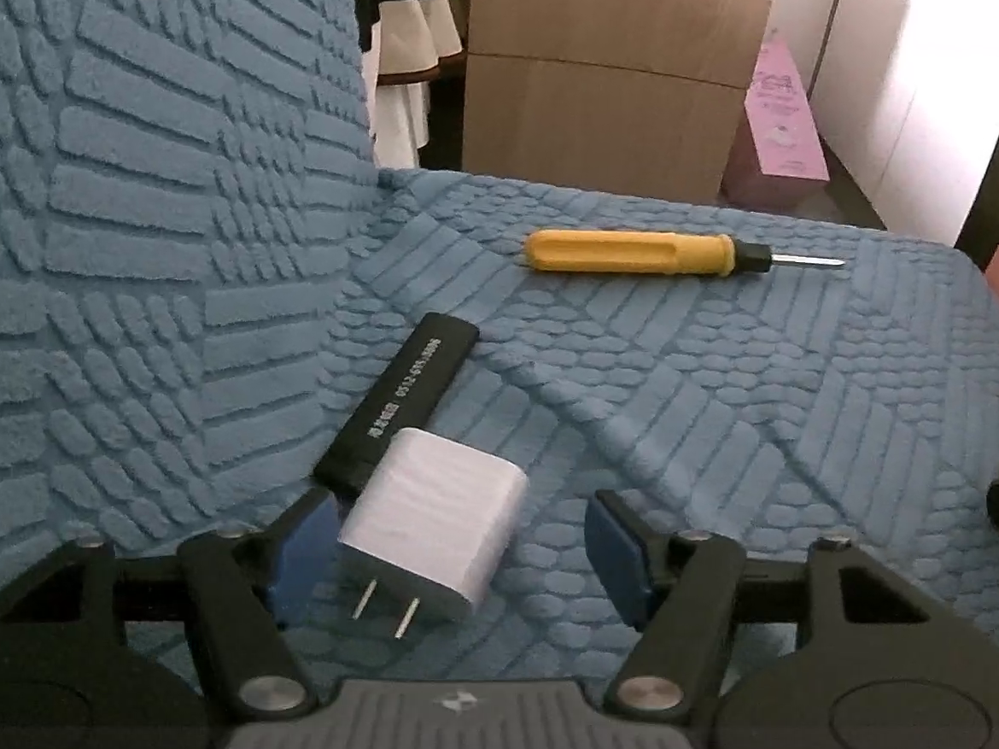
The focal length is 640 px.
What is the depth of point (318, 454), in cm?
20.8
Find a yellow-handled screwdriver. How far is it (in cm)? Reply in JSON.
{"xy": [560, 251], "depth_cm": 27.0}
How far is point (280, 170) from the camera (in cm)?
20.6
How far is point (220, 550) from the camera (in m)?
0.093
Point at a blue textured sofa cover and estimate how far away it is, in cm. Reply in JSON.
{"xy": [101, 263], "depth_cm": 12.3}
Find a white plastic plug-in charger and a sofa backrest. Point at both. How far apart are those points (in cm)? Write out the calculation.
White plastic plug-in charger: at (428, 529), depth: about 16.8 cm
Sofa backrest: at (77, 174), depth: about 11.2 cm
Gap in the image plane: about 11.1 cm
Depth gap = 16.8 - 11.2 = 5.6 cm
Total distance = sqrt(gap in the image plane^2 + depth gap^2) = sqrt(11.1^2 + 5.6^2) = 12.4 cm
